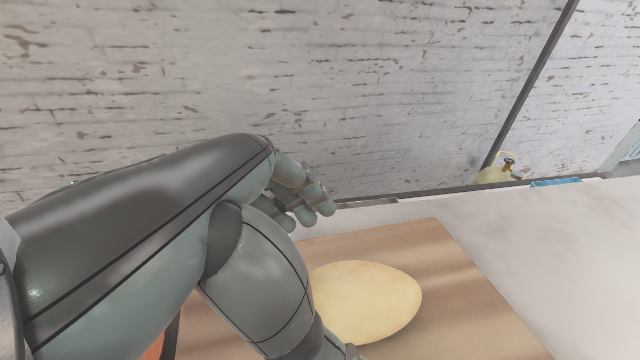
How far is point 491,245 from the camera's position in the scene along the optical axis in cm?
34.2

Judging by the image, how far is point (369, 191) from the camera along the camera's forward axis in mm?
2236

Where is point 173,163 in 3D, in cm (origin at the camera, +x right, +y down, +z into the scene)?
(-4.6, -0.5, 8.4)

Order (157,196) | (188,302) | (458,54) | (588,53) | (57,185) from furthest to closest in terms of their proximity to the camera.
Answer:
(588,53), (458,54), (57,185), (188,302), (157,196)

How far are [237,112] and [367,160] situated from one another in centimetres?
99.5

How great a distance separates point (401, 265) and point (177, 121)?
59.24 inches

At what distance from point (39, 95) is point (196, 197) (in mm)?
1724

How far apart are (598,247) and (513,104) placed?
2213 mm

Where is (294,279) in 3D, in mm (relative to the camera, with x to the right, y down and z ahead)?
(-9, 35, 94)

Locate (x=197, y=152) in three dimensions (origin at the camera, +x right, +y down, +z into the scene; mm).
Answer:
(-44, -10, 96)

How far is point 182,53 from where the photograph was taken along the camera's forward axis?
1.273 m

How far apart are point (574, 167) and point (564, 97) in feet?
3.955

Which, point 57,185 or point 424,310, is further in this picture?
point 57,185

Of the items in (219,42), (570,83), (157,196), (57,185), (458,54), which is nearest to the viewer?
(157,196)

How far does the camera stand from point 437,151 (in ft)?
7.153

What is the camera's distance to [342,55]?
149.6 centimetres

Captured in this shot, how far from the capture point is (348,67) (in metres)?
1.544

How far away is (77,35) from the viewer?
1127mm

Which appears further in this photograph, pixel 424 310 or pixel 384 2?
pixel 384 2

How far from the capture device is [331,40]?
142.9 cm

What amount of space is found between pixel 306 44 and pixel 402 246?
53.67 inches

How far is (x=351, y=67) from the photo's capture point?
155.1cm

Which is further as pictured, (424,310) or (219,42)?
(219,42)
